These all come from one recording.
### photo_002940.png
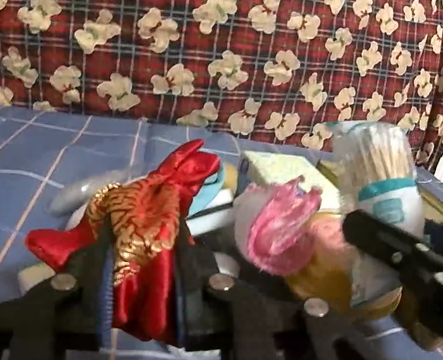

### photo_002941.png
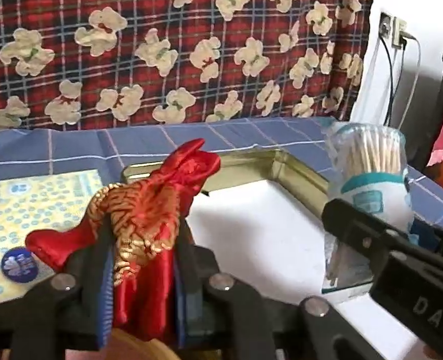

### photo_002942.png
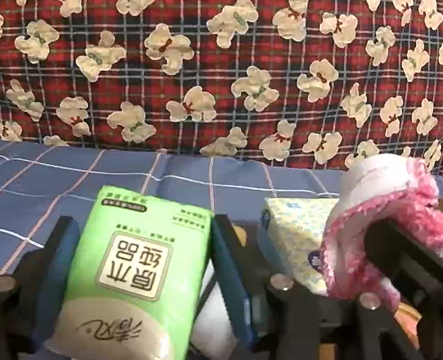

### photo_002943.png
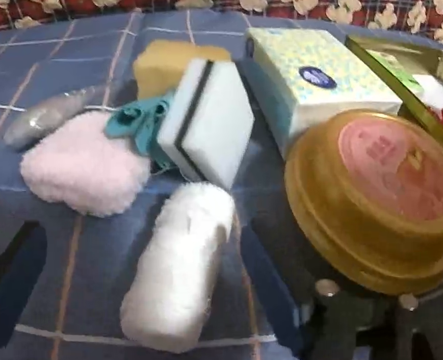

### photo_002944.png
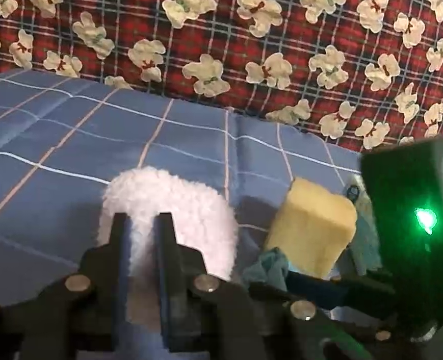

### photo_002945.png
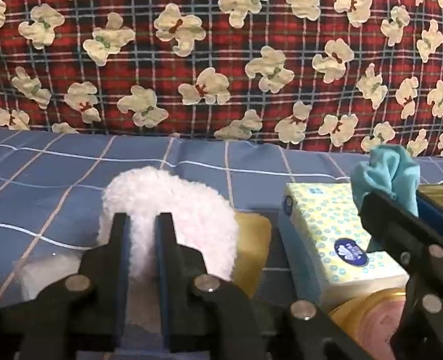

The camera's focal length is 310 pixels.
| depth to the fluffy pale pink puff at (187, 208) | 14.0 cm |
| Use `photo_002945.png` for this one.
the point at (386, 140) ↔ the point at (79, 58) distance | 55.5 cm |
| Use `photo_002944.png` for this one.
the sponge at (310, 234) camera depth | 23.5 cm |
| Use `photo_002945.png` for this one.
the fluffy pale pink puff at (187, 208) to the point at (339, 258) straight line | 11.8 cm |
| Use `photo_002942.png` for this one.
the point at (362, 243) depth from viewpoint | 11.6 cm |
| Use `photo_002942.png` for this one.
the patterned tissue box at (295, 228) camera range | 24.9 cm |
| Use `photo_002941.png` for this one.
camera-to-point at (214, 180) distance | 33.3 cm |
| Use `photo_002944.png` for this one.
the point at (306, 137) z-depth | 50.6 cm |
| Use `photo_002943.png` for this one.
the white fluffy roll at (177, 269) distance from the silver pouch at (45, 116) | 13.9 cm |
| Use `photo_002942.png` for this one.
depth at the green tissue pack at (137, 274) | 9.8 cm |
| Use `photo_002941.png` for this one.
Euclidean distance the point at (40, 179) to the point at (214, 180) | 17.7 cm |
